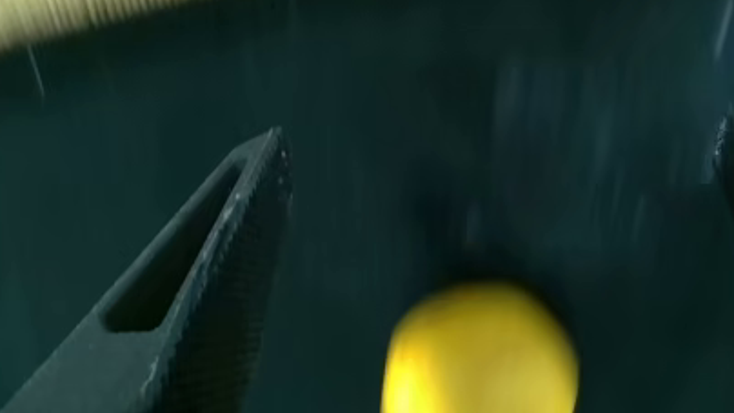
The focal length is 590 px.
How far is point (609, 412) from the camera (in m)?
0.238
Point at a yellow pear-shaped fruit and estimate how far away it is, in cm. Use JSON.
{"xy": [480, 381], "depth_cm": 18.0}
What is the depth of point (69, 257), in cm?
21.6
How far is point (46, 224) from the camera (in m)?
0.213
